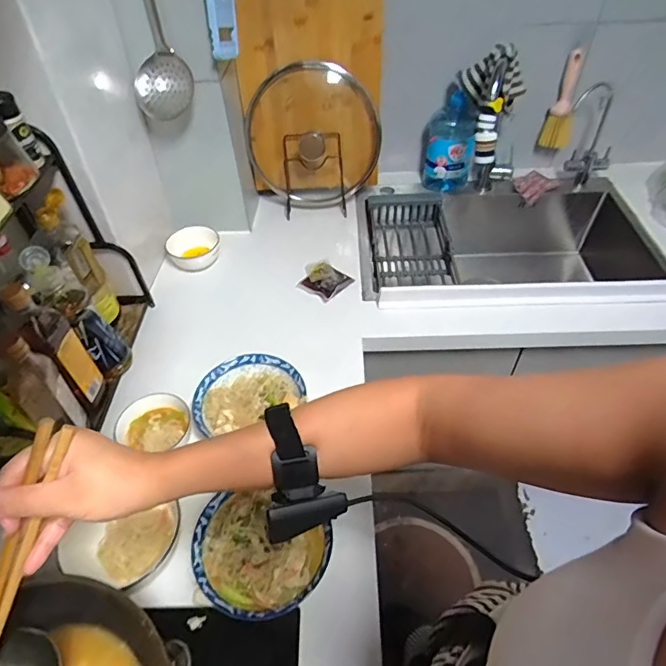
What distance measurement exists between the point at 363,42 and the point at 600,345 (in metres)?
0.766

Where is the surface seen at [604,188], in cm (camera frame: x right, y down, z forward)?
(69.5, -37.1, 122.1)

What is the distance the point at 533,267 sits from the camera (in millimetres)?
1371

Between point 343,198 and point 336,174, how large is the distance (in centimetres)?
6.2

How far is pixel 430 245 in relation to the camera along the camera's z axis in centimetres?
127.4

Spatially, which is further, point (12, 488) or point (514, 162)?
point (514, 162)

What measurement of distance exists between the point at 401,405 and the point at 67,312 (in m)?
0.593

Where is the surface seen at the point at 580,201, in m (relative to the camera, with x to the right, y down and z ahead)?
(0.641, -0.341, 1.234)

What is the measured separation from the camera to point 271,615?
56.7 centimetres

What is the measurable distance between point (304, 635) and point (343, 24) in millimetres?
1036

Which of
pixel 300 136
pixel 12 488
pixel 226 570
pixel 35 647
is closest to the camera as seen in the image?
pixel 12 488

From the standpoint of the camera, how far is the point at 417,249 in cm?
127.4

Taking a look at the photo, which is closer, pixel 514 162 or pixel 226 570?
pixel 226 570

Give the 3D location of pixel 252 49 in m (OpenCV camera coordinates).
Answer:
(-0.158, -0.561, 0.942)

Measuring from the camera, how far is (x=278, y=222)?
1190mm

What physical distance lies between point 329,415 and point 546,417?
0.172 m

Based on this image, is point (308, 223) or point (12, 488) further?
point (308, 223)

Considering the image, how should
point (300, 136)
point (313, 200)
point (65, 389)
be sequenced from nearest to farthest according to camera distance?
point (65, 389), point (300, 136), point (313, 200)

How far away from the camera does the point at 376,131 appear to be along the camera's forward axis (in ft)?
3.534

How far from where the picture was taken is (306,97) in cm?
103.0

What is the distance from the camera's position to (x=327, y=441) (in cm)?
38.7

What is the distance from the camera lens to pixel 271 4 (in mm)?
909

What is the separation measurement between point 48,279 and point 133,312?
252 mm
